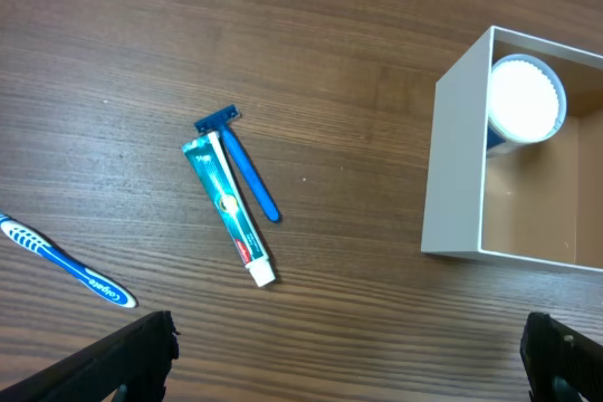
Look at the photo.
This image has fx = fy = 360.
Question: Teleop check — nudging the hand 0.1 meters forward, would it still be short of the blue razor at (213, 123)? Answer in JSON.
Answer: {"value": true}

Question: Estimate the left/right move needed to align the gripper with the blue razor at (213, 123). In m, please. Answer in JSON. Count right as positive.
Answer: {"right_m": -0.123}

